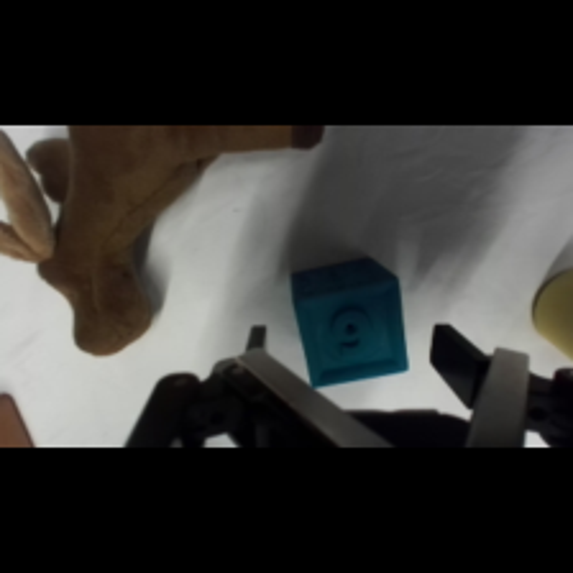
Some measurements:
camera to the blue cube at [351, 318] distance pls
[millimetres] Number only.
168
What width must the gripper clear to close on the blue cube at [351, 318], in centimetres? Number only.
5.4
